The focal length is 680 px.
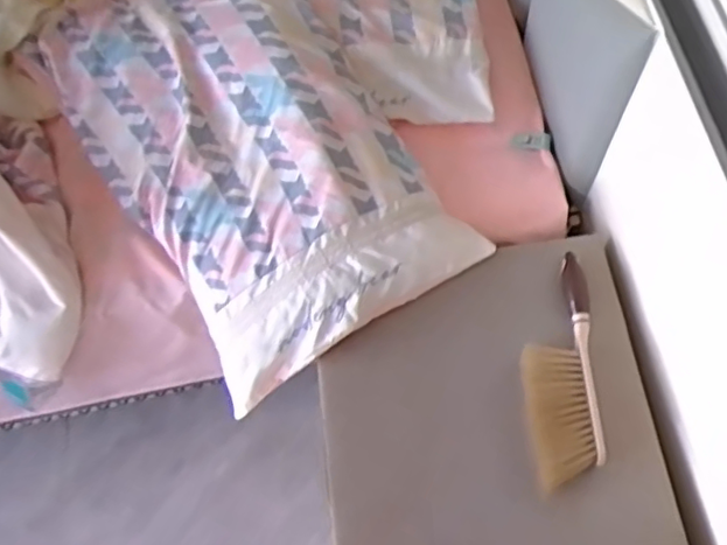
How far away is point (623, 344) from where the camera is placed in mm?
801

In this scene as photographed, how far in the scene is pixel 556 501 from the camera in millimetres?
732

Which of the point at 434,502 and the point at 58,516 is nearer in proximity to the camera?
the point at 434,502

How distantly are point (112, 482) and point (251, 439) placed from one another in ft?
0.724

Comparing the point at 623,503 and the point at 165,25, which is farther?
the point at 165,25

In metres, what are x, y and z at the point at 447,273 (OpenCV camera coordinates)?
(0.106, 0.001, 0.843)

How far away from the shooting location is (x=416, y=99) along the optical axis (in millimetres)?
915

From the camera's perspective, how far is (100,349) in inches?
35.87

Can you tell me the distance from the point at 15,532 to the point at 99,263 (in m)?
0.493

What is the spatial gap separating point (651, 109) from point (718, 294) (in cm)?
27.1

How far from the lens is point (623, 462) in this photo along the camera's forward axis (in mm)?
742

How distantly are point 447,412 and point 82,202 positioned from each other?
547mm

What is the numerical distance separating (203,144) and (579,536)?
25.19 inches

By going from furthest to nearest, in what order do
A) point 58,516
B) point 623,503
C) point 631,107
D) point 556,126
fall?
point 58,516
point 556,126
point 631,107
point 623,503

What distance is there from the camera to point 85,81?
88.0 centimetres

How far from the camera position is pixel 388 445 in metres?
0.765

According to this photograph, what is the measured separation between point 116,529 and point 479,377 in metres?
0.678

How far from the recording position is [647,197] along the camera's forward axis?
2.863ft

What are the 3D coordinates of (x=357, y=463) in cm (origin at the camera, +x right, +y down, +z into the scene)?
(-0.5, 21.1, 75.7)

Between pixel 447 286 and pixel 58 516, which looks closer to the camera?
pixel 447 286

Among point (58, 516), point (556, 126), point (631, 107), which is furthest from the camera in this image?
point (58, 516)

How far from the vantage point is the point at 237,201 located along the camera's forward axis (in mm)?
871

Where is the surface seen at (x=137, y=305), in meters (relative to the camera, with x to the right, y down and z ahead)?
(-0.285, 0.041, 0.894)
